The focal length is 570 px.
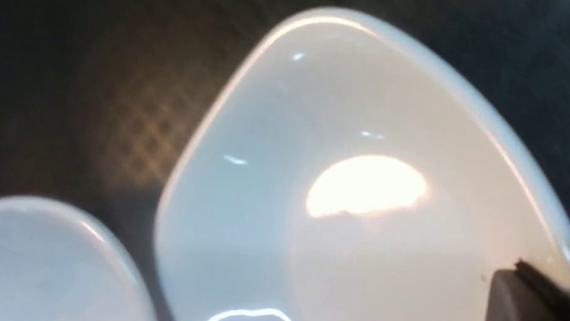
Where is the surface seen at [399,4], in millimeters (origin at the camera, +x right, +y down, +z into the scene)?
(32, -44, 160)

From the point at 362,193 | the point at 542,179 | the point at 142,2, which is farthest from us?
the point at 142,2

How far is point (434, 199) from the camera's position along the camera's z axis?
0.152 metres

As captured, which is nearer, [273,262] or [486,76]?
[486,76]

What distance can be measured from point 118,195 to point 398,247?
12.6 centimetres

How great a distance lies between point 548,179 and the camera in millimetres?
140

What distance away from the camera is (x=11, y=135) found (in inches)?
10.89

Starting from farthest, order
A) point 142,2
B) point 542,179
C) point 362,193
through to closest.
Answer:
point 142,2 → point 362,193 → point 542,179

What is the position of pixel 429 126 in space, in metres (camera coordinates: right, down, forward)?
(0.038, -0.009, 0.146)

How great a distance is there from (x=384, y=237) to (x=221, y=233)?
0.180 ft

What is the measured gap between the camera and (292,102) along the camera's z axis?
16.2 cm

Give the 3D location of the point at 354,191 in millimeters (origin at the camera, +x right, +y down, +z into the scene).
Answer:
(21, 9, 166)

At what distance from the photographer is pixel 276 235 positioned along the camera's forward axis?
183 mm

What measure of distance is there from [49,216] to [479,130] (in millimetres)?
164

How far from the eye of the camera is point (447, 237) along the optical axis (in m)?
0.151

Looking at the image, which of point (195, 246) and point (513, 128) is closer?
point (513, 128)

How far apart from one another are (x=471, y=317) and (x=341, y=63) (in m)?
0.076

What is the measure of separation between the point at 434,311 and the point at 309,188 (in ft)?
0.170

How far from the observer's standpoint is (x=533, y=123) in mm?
142

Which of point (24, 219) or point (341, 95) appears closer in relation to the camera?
point (341, 95)

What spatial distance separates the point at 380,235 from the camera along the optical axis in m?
0.164

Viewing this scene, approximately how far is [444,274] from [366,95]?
0.053 metres

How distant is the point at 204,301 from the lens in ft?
0.626
